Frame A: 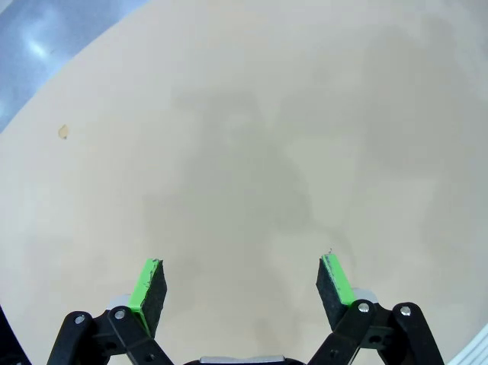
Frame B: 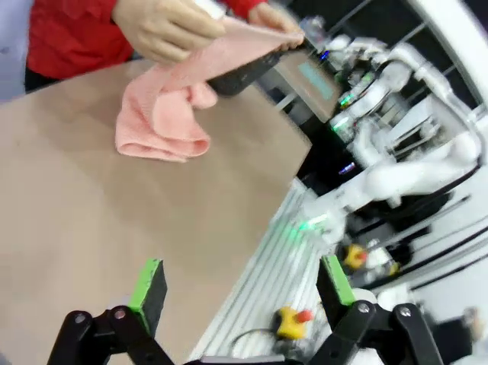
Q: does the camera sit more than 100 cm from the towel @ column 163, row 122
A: No
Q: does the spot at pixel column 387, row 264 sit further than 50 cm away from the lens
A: Yes
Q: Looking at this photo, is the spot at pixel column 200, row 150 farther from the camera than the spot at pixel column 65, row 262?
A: Yes
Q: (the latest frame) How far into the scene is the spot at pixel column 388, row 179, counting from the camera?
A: About 83.6 cm
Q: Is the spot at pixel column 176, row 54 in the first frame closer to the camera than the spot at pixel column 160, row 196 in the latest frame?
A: Yes
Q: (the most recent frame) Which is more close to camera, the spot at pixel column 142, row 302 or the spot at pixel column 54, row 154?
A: The spot at pixel column 142, row 302
